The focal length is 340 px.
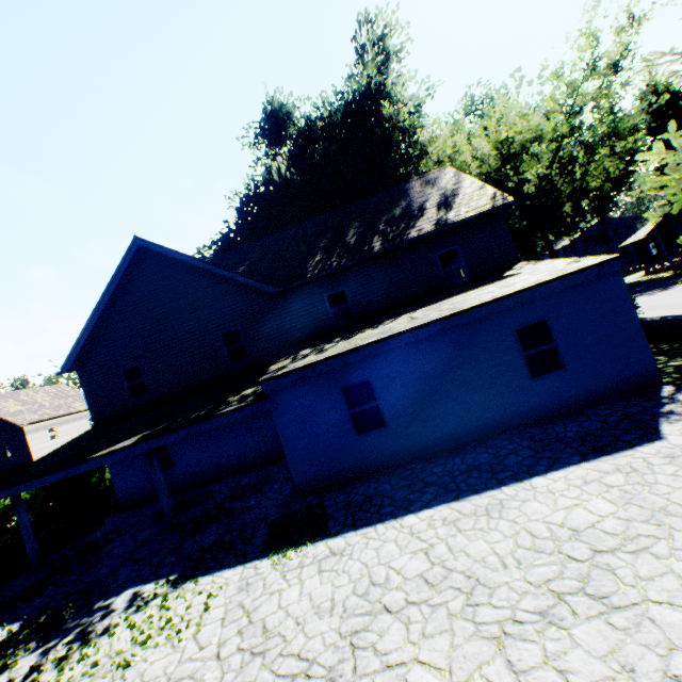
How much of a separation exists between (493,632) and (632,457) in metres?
4.31

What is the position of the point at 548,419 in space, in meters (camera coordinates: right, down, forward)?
(5.45, 2.06, 8.96)

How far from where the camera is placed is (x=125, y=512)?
1485cm

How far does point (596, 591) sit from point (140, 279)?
58.3 feet

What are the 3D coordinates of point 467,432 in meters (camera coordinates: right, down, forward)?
(3.47, 2.50, 9.37)

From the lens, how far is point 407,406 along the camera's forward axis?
375 inches

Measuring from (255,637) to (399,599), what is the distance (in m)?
2.17

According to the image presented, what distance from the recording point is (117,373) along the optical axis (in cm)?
1573

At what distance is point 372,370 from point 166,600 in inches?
264

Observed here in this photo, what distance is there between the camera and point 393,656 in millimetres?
3883

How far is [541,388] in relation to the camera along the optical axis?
9.18 meters

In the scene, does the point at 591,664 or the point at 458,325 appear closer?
the point at 591,664

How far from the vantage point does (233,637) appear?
5.05m

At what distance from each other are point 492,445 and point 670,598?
16.6 feet

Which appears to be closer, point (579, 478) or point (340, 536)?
point (579, 478)

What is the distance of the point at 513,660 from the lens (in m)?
3.41

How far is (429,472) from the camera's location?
27.1 ft

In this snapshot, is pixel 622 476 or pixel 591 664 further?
pixel 622 476

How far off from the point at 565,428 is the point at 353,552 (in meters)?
5.71

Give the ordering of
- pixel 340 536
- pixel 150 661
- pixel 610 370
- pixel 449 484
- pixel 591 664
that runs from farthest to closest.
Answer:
pixel 610 370 > pixel 449 484 > pixel 340 536 > pixel 150 661 > pixel 591 664

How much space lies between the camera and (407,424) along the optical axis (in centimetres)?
952

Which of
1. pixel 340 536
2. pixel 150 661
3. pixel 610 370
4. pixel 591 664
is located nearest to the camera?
pixel 591 664

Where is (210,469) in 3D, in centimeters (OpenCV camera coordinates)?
(-586, 576, 1530)
